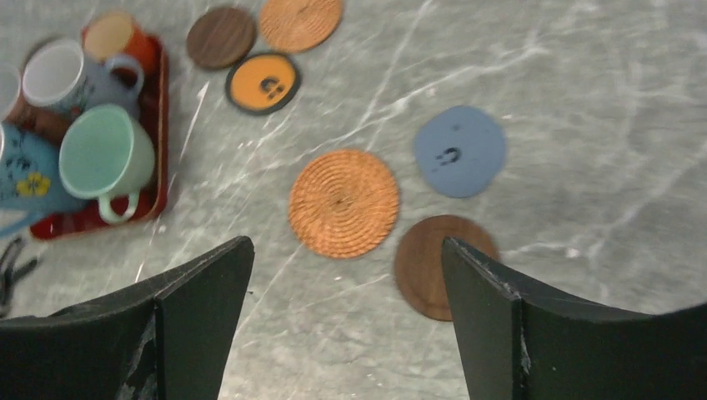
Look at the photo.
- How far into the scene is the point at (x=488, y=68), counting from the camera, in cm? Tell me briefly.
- The point at (x=488, y=68) is at a depth of 35.6cm.
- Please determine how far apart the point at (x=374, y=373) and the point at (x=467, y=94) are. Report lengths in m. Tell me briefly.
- The real-world distance between the point at (x=374, y=373) and the point at (x=467, y=94) is approximately 0.272m.
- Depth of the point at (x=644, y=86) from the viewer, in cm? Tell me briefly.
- The point at (x=644, y=86) appears at a camera distance of 32.1cm.
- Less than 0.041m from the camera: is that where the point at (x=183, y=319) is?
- no
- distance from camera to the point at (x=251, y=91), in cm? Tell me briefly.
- Measured from the camera, the point at (x=251, y=91) is 40.4cm away.
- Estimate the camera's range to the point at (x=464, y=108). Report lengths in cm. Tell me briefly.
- The point at (x=464, y=108) sits 34.8cm from the camera.
